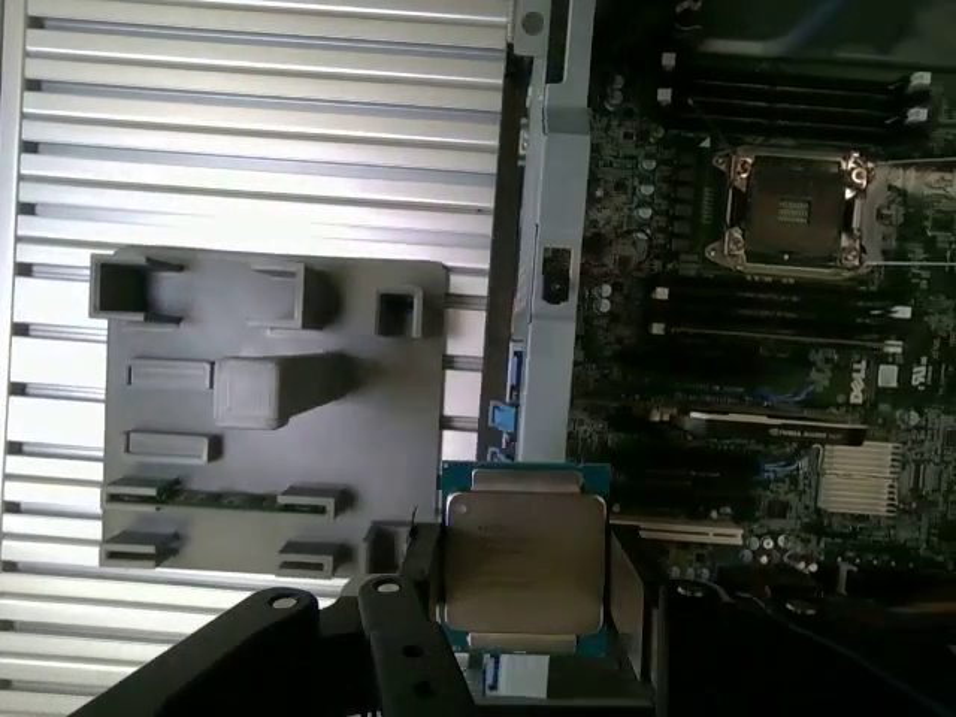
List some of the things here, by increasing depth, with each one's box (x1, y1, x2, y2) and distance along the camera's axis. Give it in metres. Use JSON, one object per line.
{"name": "cpu socket", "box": [707, 148, 874, 281], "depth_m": 0.355}
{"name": "silver heat sink", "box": [817, 442, 902, 517], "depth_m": 0.358}
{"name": "computer motherboard", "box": [568, 45, 956, 589], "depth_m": 0.361}

